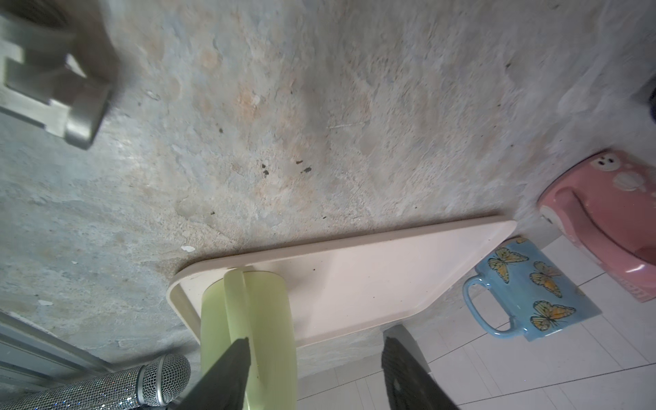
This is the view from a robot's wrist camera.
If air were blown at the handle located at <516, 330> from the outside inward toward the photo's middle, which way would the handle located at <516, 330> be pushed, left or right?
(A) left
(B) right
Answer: A
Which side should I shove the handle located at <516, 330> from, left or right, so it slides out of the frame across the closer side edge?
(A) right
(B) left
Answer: B
